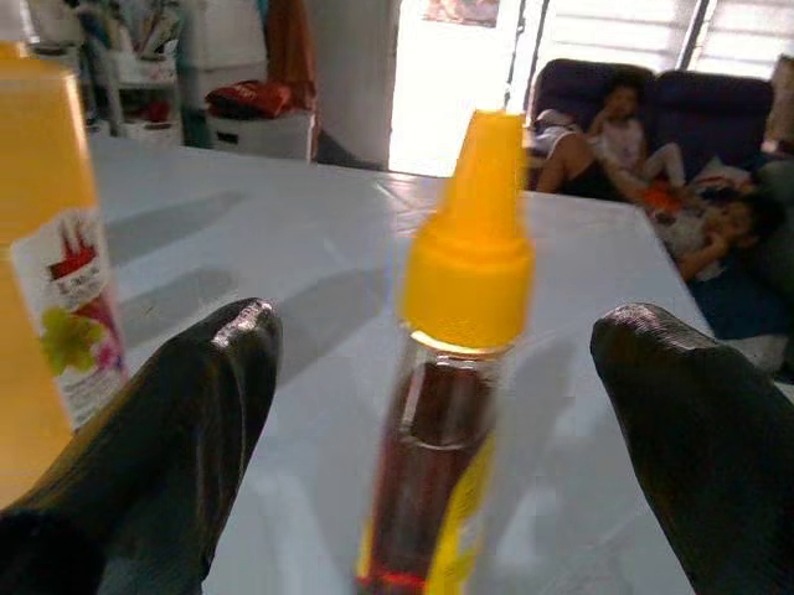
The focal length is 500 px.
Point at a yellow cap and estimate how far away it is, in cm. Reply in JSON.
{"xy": [473, 257], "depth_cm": 10.0}
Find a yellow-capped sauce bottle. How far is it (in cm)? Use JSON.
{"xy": [62, 350], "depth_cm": 15.7}
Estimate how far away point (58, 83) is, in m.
0.135
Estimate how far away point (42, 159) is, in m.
0.136
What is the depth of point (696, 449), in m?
0.070
